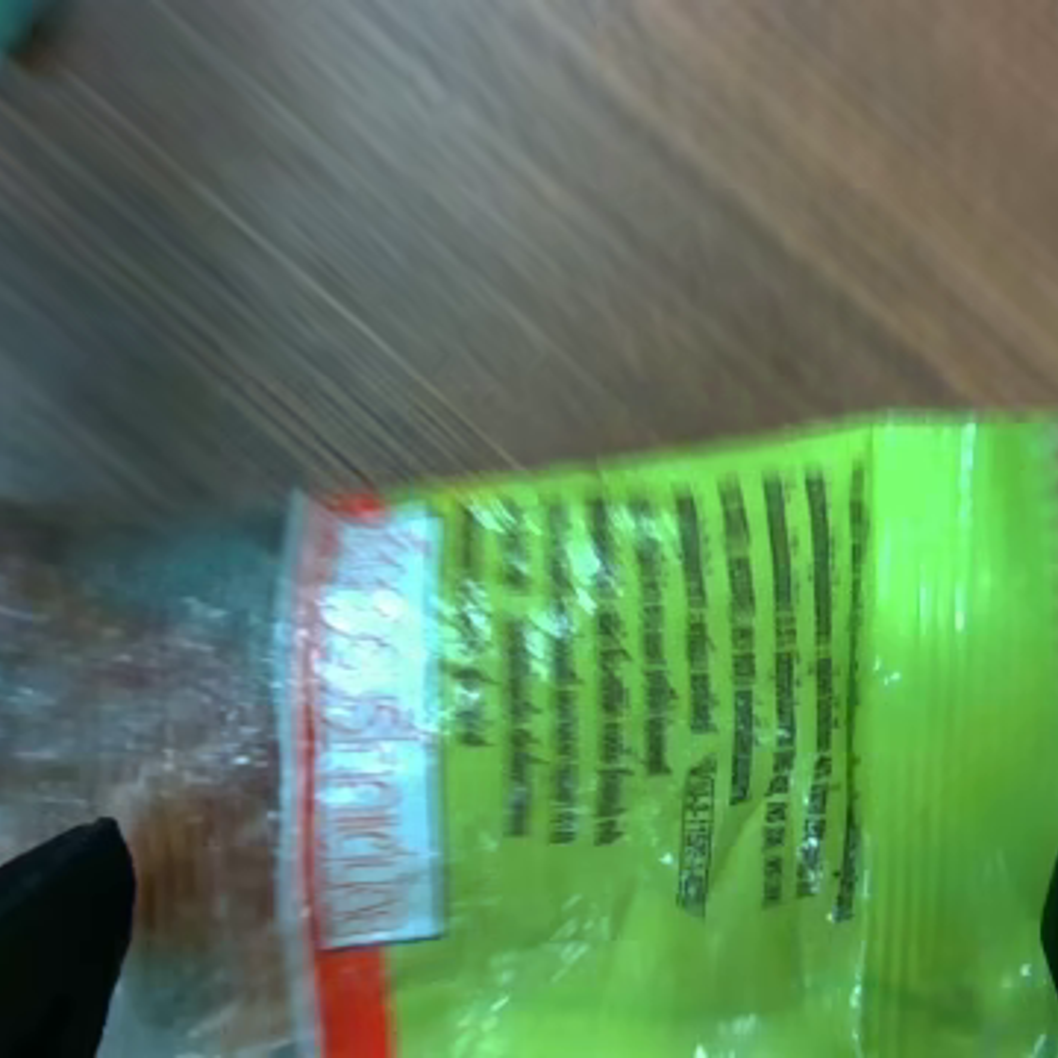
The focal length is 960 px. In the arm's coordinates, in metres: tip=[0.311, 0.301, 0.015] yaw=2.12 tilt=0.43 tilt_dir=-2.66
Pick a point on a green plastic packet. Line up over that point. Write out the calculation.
Green plastic packet: at (686, 797)
Where the gripper would land: (585, 864)
Error right in the image ~ 0.011 m
Error up in the image ~ 0.006 m
Image right, in the arm's axes = (cos(yaw), sin(yaw)) = (cos(2.12), sin(2.12)) = (-0.522, 0.853)
Image up, in the arm's axes = (-sin(yaw), cos(yaw)) = (-0.853, -0.522)
Move = error right * image right + error up * image up = 0.011 * (-0.522, 0.853) + 0.006 * (-0.853, -0.522) = (-0.011, 0.006) m
New position = tip + move = (0.311, 0.301) + (-0.011, 0.006) = (0.300, 0.307) m
Length of the move = sqrt((-0.011)**2 + 0.006**2) = 0.013 m
Lined up already (within 0.02 m)? 0.013 < 0.02, so yes
